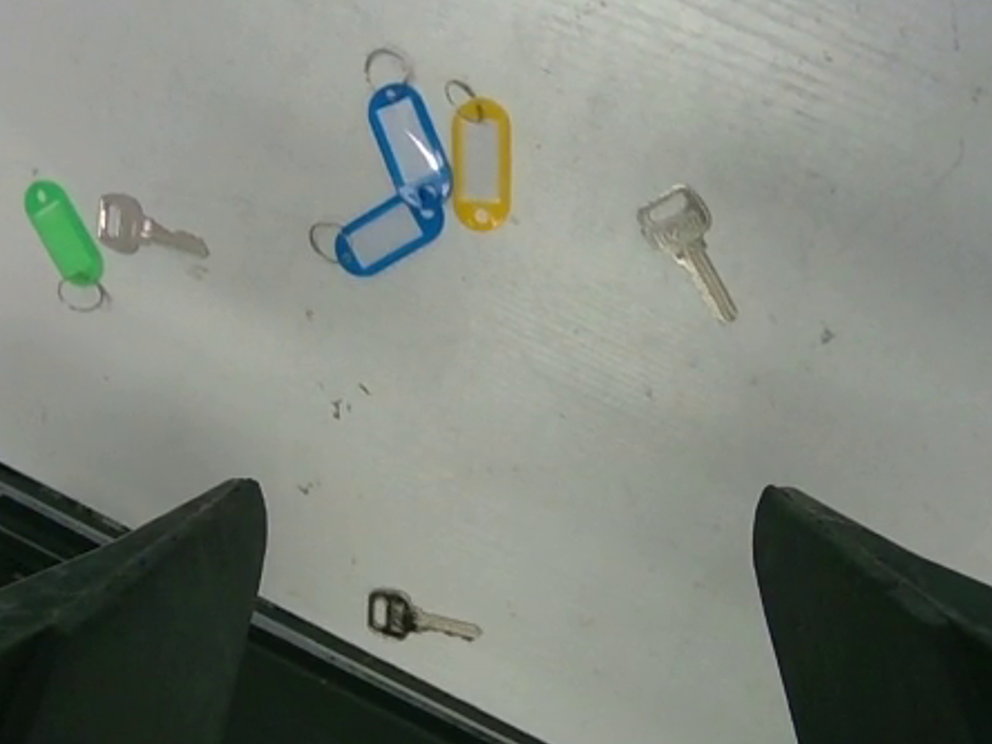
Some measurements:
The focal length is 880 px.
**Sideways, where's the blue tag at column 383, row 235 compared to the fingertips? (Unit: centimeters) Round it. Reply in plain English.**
Measured sideways from the fingers, the position of the blue tag at column 383, row 235 is 5 cm to the left.

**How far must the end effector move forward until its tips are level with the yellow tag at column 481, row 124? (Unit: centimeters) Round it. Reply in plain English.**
In the gripper's forward direction, the gap from the tips to the yellow tag at column 481, row 124 measures 20 cm.

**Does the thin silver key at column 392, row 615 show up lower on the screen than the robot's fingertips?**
Yep.

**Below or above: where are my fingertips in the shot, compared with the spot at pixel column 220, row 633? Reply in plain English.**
In the shot, the fingertips are above the spot at pixel column 220, row 633.

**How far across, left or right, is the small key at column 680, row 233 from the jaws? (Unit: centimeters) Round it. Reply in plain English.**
Taken left-right from the claw, the small key at column 680, row 233 is located 6 cm to the right.

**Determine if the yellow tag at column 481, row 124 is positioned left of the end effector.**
Yep.

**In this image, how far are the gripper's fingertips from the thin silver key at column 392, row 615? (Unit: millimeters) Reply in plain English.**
The straight-line distance between the gripper tips and the thin silver key at column 392, row 615 is 272 mm.

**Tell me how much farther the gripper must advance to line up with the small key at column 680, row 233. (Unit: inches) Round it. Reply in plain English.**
The axial distance from the jaws to the small key at column 680, row 233 is 7 in.

